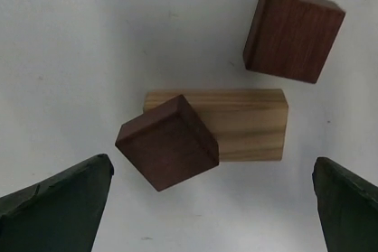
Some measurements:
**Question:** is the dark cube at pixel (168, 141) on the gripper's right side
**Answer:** No

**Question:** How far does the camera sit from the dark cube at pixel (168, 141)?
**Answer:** 0.13 metres

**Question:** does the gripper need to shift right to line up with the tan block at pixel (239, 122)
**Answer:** Yes

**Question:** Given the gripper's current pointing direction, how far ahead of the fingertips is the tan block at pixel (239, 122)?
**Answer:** 0.01 metres

